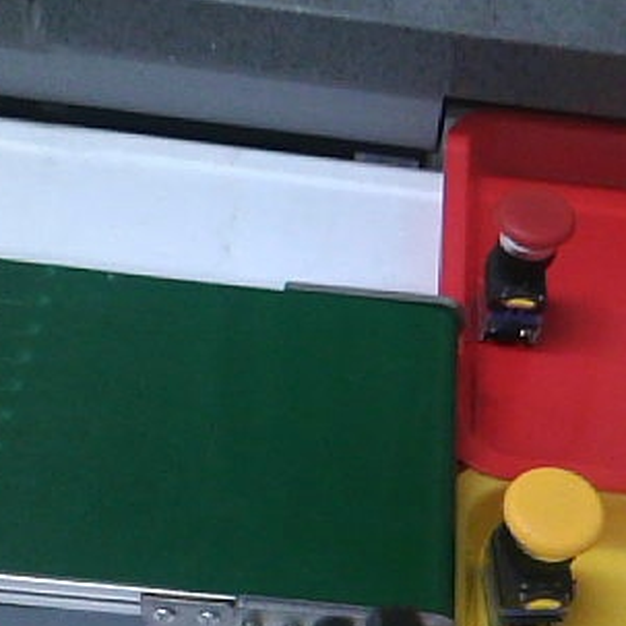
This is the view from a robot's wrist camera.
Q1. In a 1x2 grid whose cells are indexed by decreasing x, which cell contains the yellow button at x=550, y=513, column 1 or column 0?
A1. column 0

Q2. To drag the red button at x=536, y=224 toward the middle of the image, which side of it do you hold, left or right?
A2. left

